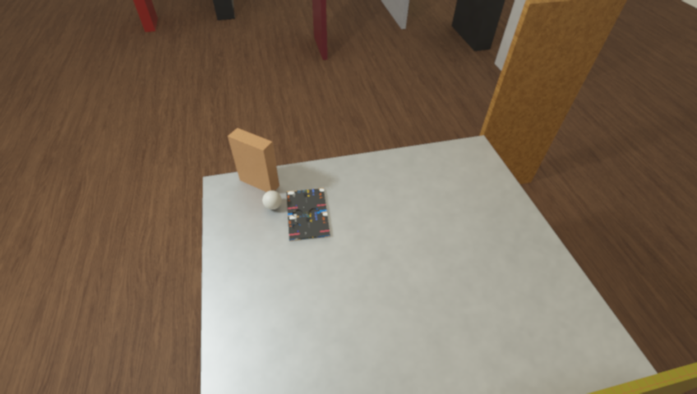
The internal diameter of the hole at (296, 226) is 2.4 cm.
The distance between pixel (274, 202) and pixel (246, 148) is 17.4 cm.
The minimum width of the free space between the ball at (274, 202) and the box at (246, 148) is 2.1 cm.
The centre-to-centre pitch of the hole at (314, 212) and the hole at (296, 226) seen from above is 7.3 cm.
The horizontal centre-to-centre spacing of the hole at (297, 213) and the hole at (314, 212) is 5.0 cm.
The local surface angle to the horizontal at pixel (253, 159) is 90 degrees.
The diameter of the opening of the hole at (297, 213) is 3.2 cm.
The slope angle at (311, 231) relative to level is 1 degree.
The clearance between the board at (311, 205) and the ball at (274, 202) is 1.8 cm.
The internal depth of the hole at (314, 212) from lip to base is 0.5 cm.
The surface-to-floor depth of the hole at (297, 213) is 0.7 cm.
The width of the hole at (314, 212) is 3.3 cm.
